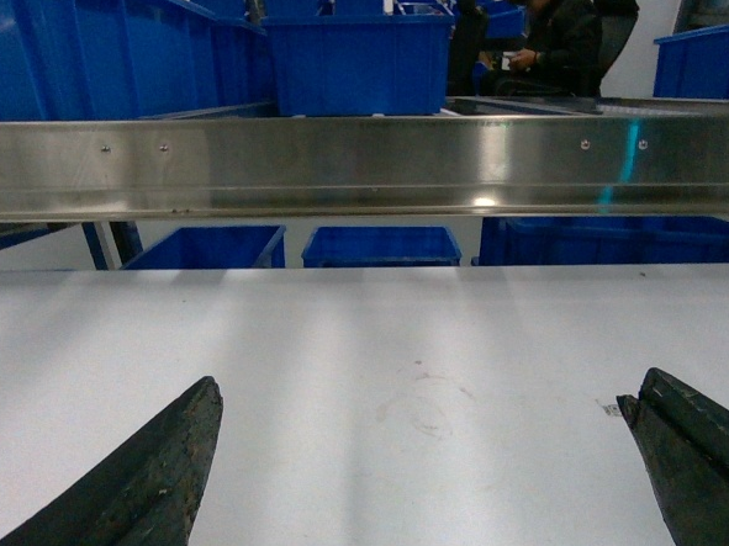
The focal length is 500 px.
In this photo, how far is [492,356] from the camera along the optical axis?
436 millimetres

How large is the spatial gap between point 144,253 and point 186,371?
1012 millimetres

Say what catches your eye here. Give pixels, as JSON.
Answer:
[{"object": "seated person", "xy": [549, 43]}]

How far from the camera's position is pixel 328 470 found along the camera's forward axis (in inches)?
13.27

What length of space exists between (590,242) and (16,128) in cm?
80.7

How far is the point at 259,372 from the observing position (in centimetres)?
43.0

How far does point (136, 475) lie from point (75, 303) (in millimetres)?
543

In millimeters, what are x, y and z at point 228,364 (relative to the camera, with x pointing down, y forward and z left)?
(81, 442, 119)

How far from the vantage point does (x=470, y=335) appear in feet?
1.527

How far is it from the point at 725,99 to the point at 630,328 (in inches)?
33.80

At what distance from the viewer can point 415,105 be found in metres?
0.947

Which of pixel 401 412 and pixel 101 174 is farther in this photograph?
pixel 101 174

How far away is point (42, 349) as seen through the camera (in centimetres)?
47.3

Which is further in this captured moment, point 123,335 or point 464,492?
point 123,335

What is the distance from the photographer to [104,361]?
452 millimetres

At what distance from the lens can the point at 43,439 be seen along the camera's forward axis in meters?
0.375

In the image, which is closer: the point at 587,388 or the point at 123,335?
the point at 587,388

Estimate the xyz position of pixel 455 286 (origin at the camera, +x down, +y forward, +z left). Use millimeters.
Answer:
(15, 542, -101)
